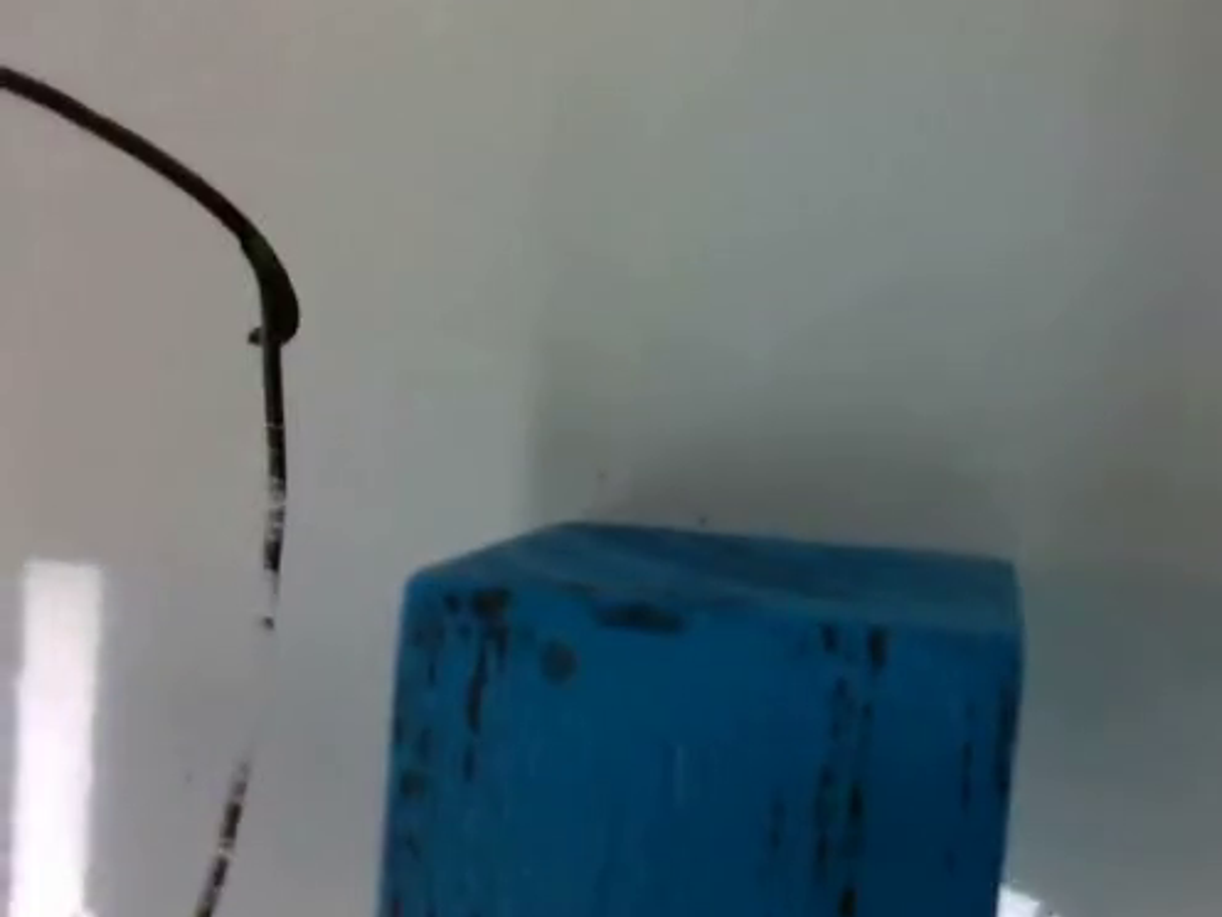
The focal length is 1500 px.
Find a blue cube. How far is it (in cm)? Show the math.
Location: (703, 767)
Endpoints: (389, 804), (1000, 849)
Apparent size = √((1000 − 389)² + (849 − 804)²) = 613 px
True size ≈ 4.9 cm
Distance from the camera = focal length × true size ÷ apparent size = 1500 × 4.9 ÷ 613 = 12.0 cm
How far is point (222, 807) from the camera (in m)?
0.180
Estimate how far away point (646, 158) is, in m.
0.167
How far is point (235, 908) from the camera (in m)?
0.181
